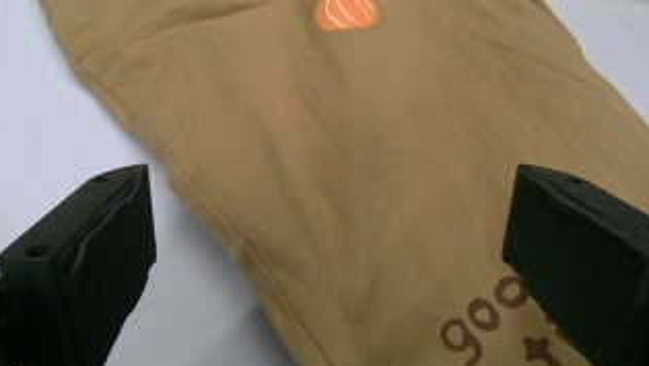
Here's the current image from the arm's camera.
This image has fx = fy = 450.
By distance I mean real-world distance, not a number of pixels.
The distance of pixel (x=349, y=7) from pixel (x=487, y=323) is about 137 millimetres.
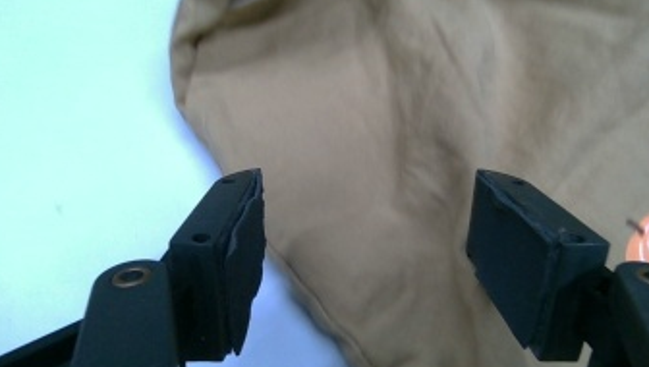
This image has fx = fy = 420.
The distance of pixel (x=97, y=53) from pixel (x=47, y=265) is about 92 millimetres.
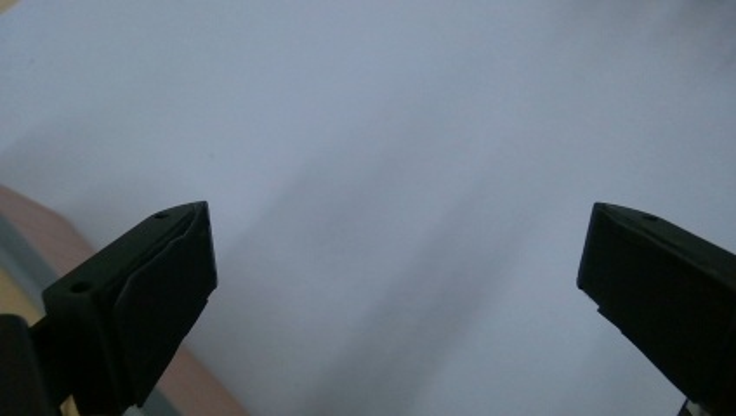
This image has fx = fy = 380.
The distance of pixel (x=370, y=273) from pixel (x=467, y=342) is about 60 millimetres.
